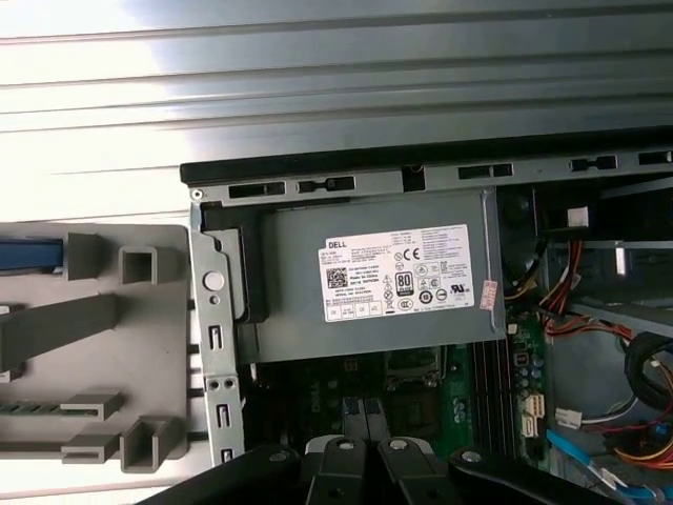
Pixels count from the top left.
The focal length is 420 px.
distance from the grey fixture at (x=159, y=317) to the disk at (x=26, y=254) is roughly 11 cm
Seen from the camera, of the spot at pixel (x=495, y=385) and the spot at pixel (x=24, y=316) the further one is the spot at pixel (x=495, y=385).
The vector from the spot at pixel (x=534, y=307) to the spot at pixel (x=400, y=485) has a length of 28 cm.
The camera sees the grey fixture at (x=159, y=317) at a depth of 36 cm.
